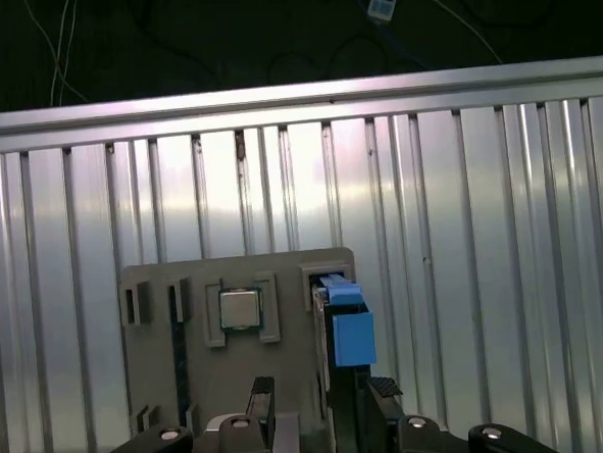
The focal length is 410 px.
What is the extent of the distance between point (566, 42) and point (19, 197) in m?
1.504

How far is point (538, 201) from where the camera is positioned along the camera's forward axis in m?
0.373

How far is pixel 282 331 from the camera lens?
354mm

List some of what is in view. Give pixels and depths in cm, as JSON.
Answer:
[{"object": "disk", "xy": [347, 330], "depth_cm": 20.5}, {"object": "ribbed tabletop", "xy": [481, 244], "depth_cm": 37.0}, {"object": "grey holder", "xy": [155, 356], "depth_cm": 35.2}, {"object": "CPU chip", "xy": [241, 309], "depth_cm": 34.2}]

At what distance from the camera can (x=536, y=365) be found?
364mm

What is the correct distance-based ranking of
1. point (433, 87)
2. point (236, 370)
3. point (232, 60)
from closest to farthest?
point (236, 370) < point (433, 87) < point (232, 60)

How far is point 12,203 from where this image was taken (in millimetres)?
365

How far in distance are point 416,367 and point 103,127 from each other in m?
0.362

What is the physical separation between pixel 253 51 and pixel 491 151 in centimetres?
102.2

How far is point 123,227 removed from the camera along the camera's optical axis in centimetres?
36.7

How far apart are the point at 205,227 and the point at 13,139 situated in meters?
0.196

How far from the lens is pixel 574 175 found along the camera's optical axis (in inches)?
14.74

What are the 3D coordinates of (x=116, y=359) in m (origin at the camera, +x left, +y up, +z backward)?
(0.168, -0.121, -0.359)

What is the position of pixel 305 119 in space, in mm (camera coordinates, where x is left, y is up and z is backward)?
(-4, 97, -373)

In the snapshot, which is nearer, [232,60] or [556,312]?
[556,312]

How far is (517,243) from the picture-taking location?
1.215 feet

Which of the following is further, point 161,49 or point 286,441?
point 161,49

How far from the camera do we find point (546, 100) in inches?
14.80
